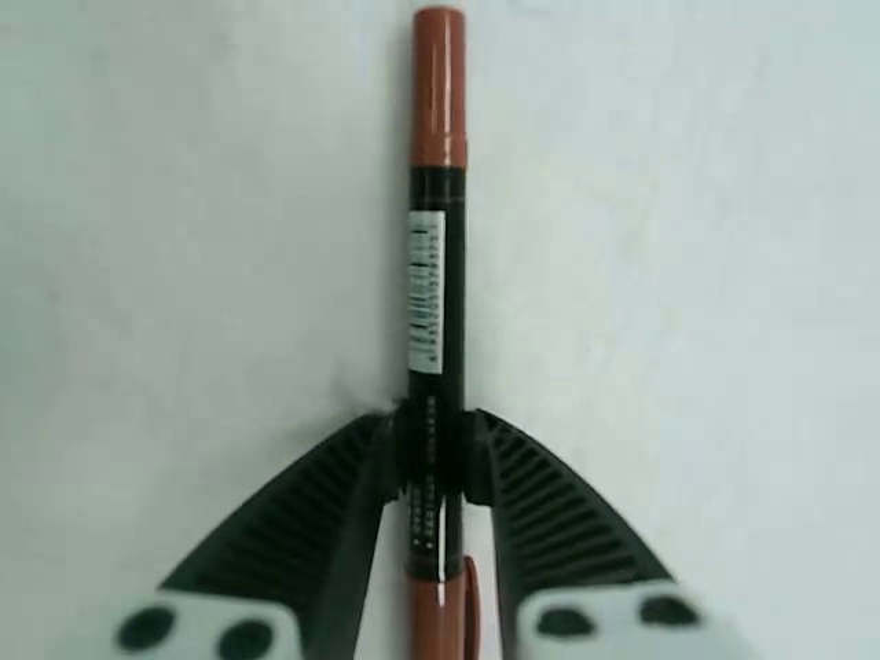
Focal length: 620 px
Guess how far the white sticker at <428, 289> is from the lens. Report lengths in inches. Write numbers in words. Five inches
Based on this photo, what's the distance between the pen at <440, 179> and the white sticker at <428, 289> in inches? Write numbers in words. One inch
